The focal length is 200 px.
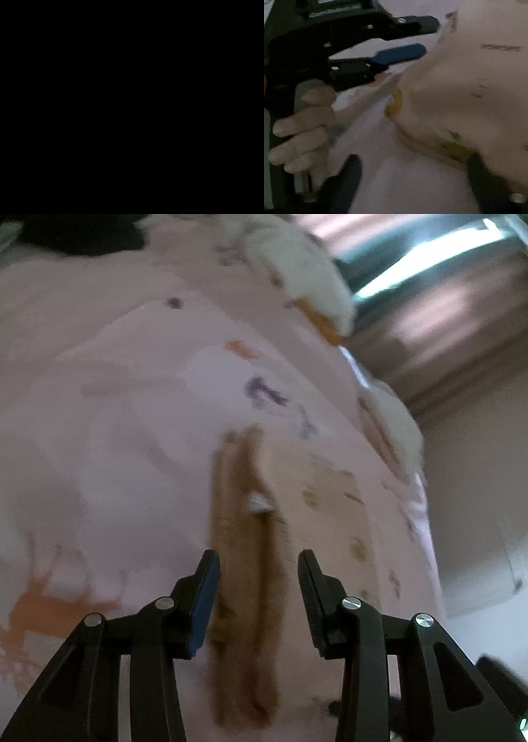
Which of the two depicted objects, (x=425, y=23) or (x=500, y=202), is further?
(x=425, y=23)

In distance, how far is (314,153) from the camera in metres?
0.128

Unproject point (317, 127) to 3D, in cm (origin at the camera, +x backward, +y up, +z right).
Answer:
(-13.2, -1.4, -5.5)

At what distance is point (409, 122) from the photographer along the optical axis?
0.484ft

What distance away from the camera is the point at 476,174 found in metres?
0.091

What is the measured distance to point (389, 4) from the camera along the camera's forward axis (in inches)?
16.21

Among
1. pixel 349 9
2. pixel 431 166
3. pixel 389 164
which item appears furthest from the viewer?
pixel 389 164

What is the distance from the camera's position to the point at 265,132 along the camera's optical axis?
122 mm

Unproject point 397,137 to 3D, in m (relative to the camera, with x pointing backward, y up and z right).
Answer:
(-0.167, -0.025, 0.001)

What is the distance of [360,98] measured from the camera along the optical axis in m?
0.233

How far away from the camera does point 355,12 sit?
107 millimetres

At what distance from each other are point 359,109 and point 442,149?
0.120m

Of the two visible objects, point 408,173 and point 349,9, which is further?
point 408,173

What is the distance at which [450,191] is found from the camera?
11.4cm

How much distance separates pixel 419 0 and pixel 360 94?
0.217 m

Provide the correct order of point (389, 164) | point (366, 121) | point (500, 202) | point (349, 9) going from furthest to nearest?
point (366, 121), point (389, 164), point (349, 9), point (500, 202)

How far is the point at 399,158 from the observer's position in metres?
0.152

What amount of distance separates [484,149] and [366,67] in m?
0.125

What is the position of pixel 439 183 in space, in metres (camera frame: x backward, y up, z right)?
(-0.122, -0.050, 0.027)

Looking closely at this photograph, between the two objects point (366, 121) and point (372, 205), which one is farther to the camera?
point (366, 121)

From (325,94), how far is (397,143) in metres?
0.069

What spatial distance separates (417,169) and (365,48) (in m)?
0.236

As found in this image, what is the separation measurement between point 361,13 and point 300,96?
6.9 cm
